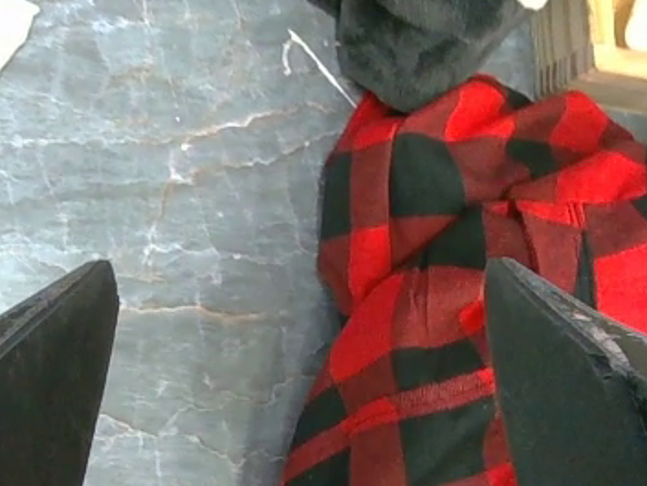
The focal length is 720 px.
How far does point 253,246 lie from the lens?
35.1 cm

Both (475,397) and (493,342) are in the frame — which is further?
(475,397)

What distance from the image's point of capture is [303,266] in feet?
1.18

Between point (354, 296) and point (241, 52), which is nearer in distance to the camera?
point (354, 296)

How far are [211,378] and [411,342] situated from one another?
0.10 metres

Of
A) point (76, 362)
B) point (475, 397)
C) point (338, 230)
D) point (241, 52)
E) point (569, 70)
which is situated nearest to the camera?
point (76, 362)

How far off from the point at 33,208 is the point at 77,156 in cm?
3.1

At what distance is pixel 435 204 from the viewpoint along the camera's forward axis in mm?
324

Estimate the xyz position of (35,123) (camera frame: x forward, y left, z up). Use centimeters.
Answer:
(32.1, 13.2, 5.5)

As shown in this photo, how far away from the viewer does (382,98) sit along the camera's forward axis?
1.147ft

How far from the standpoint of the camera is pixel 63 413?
11.7 cm

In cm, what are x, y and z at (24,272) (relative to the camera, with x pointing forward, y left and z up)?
(31.3, 13.1, -1.3)

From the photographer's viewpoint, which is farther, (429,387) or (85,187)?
(85,187)

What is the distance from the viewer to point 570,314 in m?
0.11

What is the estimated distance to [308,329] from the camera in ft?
1.17

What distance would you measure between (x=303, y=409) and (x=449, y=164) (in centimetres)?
13.6

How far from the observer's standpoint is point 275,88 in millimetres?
366

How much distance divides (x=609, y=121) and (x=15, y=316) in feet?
1.19

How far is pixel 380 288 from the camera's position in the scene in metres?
0.31

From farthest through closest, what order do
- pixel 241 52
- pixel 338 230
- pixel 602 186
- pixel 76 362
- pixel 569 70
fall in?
pixel 569 70, pixel 241 52, pixel 338 230, pixel 602 186, pixel 76 362

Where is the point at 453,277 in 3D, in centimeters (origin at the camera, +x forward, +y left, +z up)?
(29.3, -5.3, -1.4)

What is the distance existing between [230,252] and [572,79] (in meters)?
0.21
